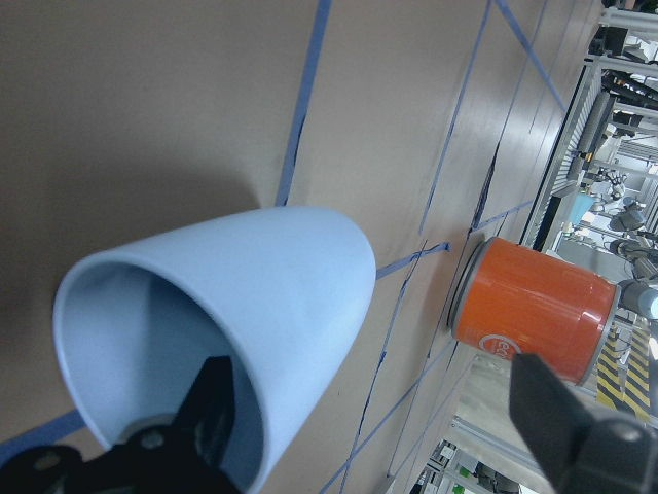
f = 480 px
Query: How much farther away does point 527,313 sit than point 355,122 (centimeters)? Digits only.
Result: 41.1
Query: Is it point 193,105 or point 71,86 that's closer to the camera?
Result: point 71,86
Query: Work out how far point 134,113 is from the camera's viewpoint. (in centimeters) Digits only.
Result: 14.8
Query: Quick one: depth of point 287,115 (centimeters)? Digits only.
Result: 21.6
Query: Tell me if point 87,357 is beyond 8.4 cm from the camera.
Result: Yes
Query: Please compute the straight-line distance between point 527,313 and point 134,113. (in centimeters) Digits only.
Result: 64.5
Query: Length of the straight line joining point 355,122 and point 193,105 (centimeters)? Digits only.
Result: 12.3
